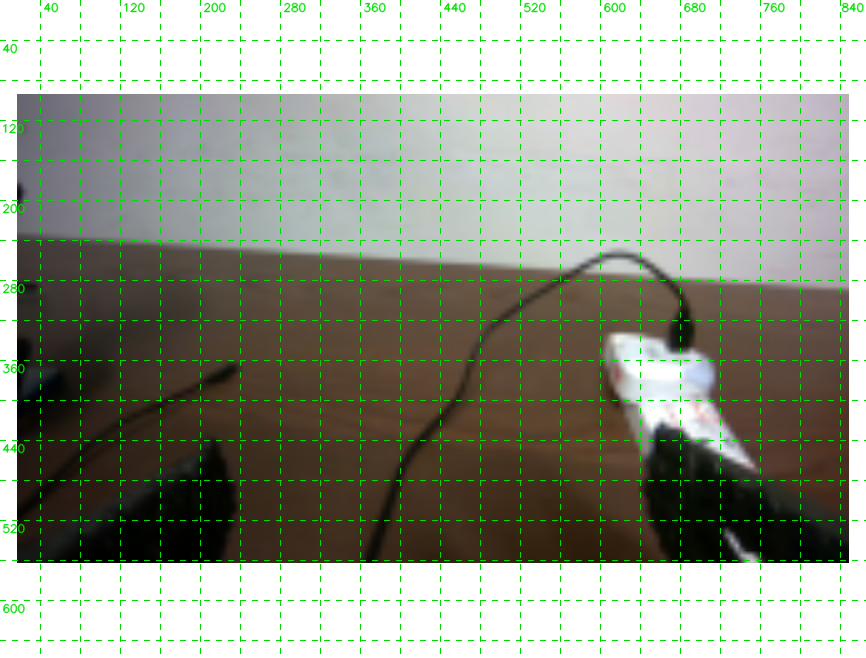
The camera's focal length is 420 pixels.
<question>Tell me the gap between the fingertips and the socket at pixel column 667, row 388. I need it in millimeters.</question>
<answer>281 millimetres, roughly.</answer>
